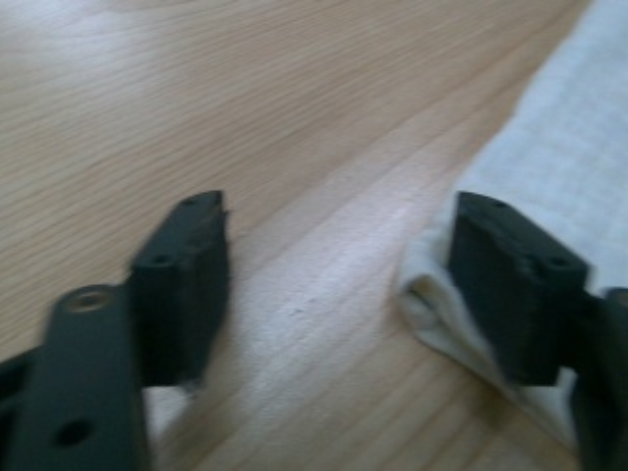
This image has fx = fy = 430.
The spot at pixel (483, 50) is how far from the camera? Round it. 15cm.
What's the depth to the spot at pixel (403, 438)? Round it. 9cm.
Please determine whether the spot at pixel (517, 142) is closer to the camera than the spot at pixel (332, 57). Yes.
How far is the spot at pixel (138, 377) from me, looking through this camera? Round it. 6cm.
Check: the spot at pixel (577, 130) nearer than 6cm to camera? No.
